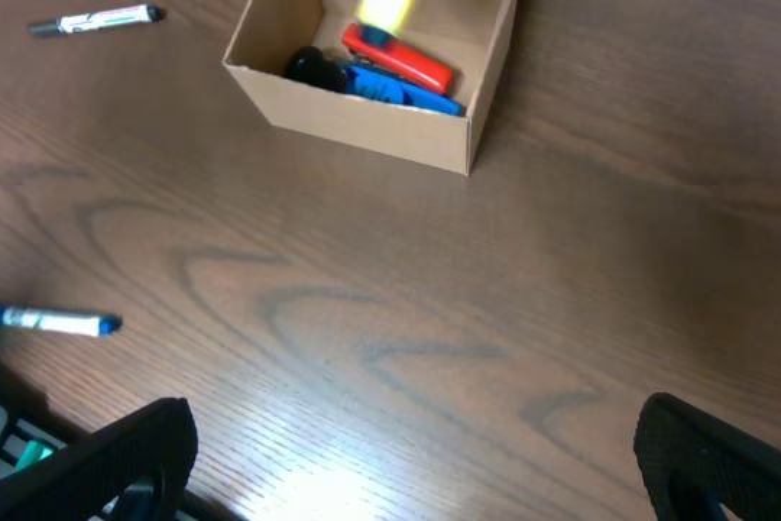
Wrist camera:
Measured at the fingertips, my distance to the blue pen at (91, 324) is 42.1 centimeters.
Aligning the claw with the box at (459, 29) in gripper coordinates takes 4.2 centimeters right and 8.5 centimeters up.
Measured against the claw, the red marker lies left.
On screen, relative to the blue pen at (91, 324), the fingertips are lower.
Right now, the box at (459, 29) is 42.7 centimeters from the gripper tips.
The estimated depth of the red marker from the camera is 40.1 centimeters.
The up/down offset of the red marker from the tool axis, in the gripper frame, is 7.3 centimeters up.
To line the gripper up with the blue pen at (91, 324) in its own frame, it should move 28.2 centimeters left and 15.1 centimeters down.
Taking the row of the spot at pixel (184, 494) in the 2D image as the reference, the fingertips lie above it.
